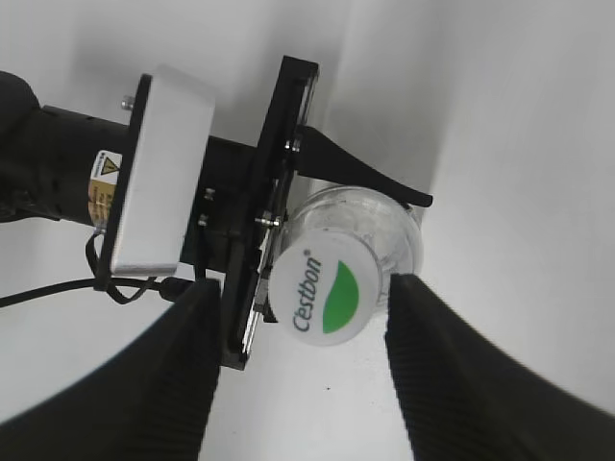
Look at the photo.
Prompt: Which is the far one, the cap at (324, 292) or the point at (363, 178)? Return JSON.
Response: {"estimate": "point at (363, 178)"}

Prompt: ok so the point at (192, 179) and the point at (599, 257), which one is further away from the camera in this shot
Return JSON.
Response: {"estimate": "point at (599, 257)"}

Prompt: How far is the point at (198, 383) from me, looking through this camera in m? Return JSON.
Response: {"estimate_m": 0.099}

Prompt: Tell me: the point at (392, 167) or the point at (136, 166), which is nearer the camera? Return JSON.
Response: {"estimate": "point at (136, 166)"}

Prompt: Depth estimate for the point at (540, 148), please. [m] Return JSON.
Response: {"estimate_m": 0.274}

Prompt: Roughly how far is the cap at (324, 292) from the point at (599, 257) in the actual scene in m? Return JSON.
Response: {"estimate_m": 0.219}

